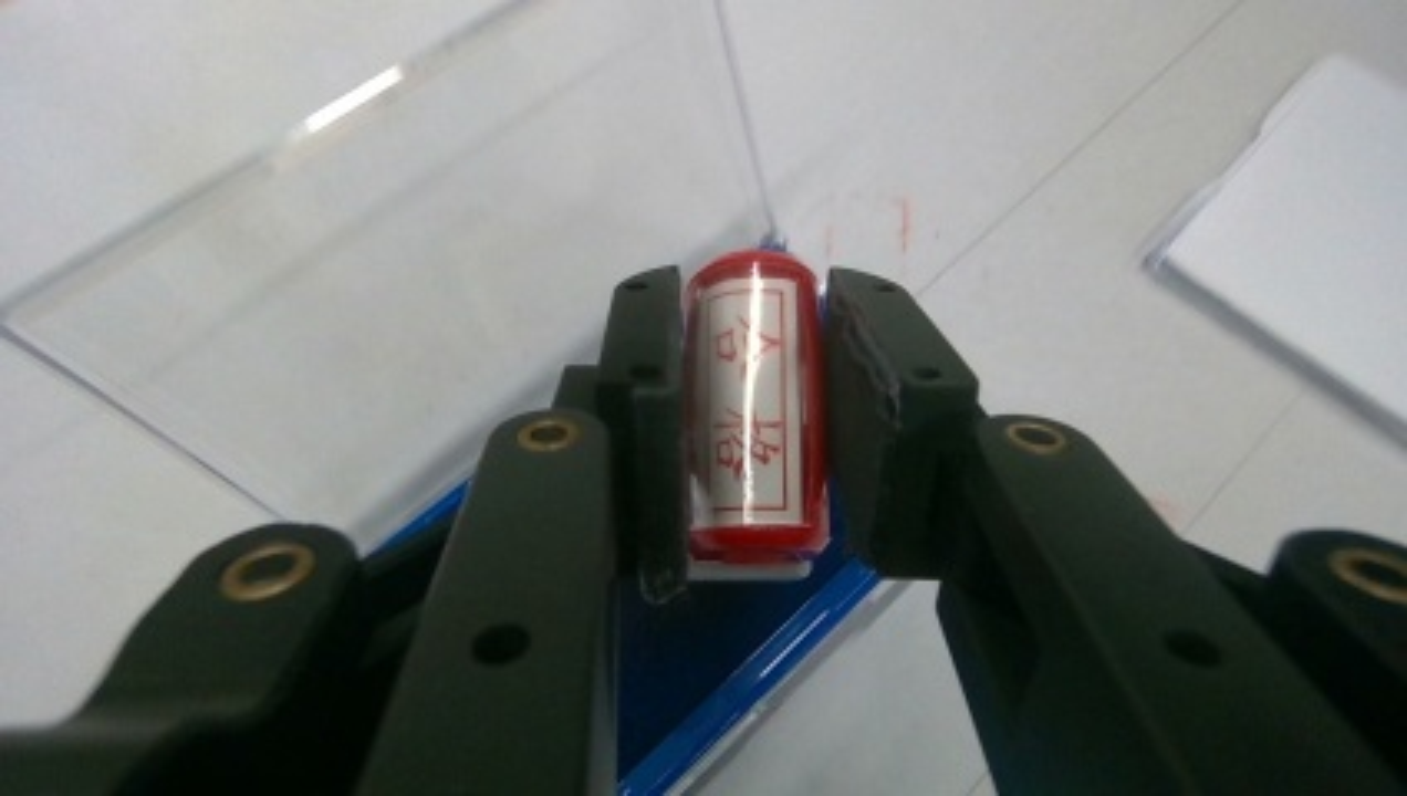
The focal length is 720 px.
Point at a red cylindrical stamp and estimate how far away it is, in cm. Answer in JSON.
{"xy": [754, 313], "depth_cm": 10.6}
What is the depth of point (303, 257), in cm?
21.5
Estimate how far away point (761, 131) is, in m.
0.231
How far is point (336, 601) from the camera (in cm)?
6.0
